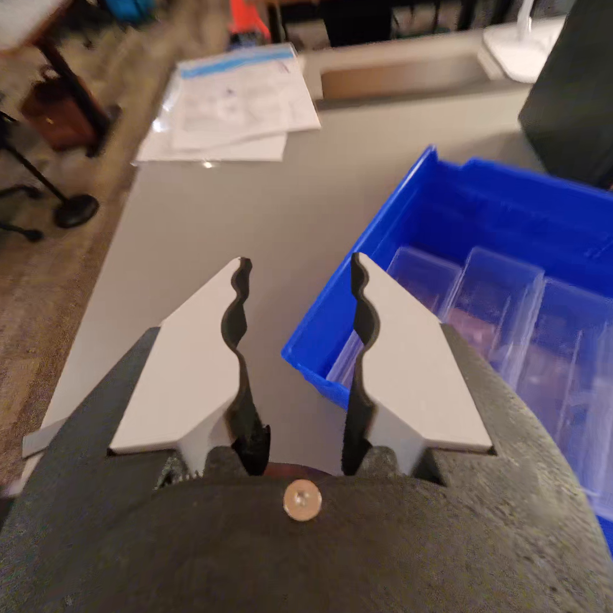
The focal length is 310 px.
Query: The spot at pixel (214, 313) — depth, in centimetres?
Result: 9.7
Query: Give me the depth of the spot at pixel (191, 448). Give it in centimetres.
Result: 6.5
Query: how far the spot at pixel (191, 448) from the spot at pixel (270, 335)
Give it in centimetres.
Result: 22.9
